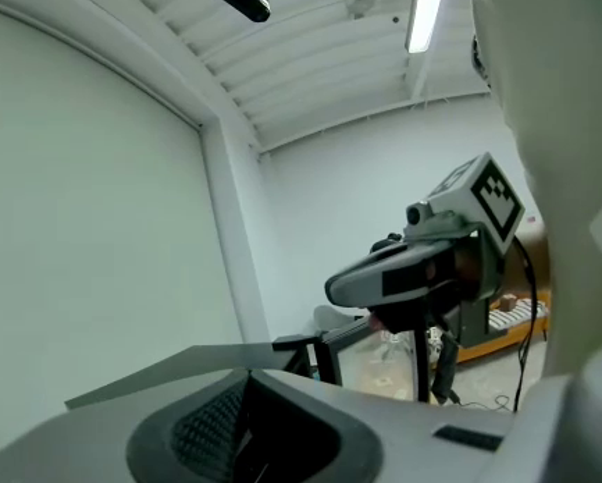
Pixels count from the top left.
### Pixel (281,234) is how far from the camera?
~247 cm

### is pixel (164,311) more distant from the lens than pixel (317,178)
No

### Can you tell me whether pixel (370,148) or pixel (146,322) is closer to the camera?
Pixel (146,322)

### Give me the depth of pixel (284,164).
~255 cm

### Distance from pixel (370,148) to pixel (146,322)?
~271 cm

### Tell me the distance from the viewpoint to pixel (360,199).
~241 cm

